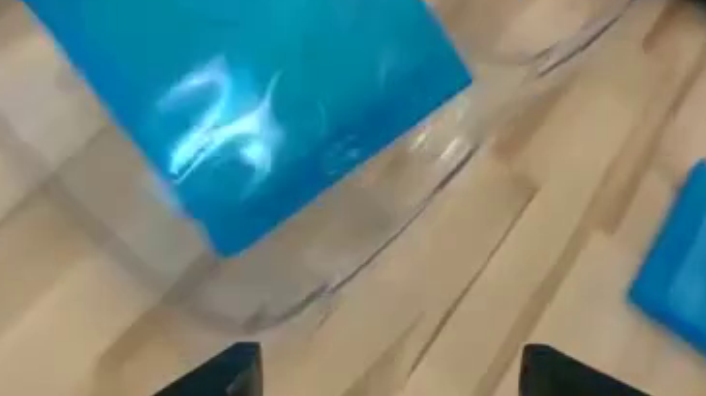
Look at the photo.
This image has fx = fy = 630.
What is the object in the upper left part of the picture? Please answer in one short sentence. It is a shiny, flat blue item that looks like a plastic packet.
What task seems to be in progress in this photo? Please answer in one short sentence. The gripper seems to be handling a shiny blue item in or over a clear container.
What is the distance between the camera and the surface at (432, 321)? About 15.4 inches.
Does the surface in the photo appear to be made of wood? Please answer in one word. Yes
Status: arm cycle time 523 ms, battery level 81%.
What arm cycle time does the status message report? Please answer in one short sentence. The reported arm cycle time is 523 ms.
